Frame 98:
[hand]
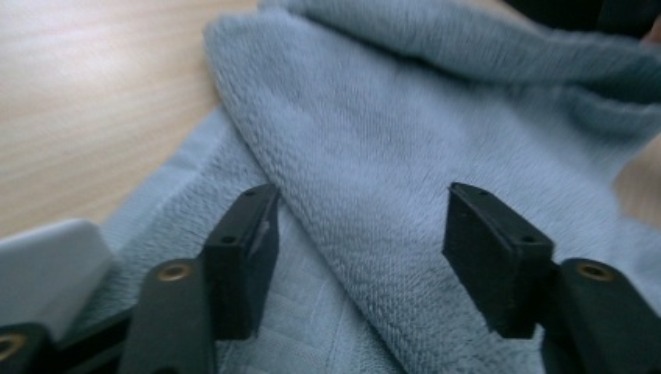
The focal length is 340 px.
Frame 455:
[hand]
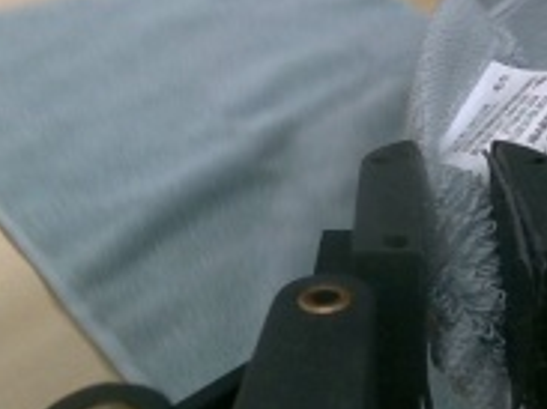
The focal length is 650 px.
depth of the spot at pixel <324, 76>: 43.0cm
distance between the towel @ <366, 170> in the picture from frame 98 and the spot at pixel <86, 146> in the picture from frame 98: 12.8cm
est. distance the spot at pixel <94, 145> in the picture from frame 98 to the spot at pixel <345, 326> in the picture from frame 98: 13.1cm
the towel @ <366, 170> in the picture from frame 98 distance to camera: 17.3cm
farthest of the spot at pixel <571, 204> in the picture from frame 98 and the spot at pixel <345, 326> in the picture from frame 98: The spot at pixel <571, 204> in the picture from frame 98
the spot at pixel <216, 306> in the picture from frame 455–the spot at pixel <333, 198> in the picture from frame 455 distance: 9.2cm
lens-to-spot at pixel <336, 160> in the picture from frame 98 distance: 16.9cm
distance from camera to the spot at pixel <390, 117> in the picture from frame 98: 19.9cm
